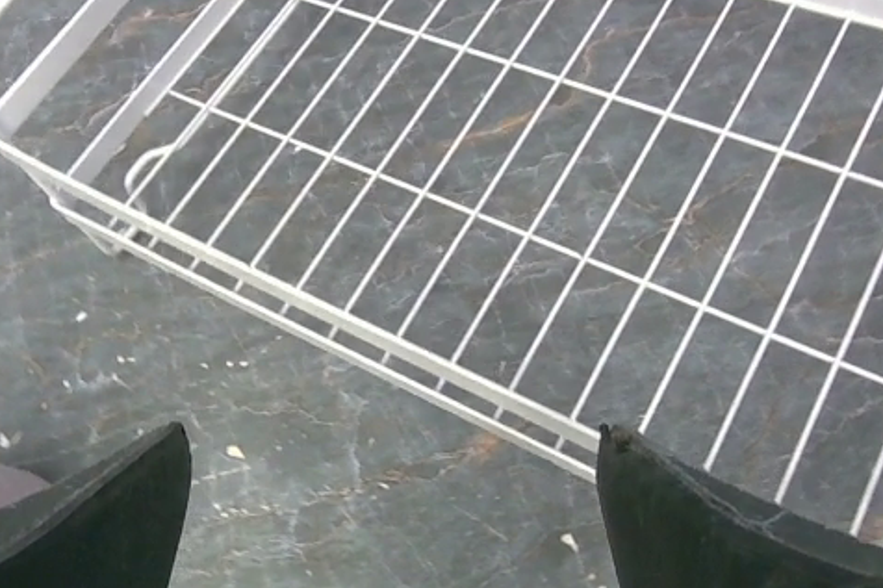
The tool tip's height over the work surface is 18 centimeters.
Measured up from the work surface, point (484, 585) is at 0 centimeters.
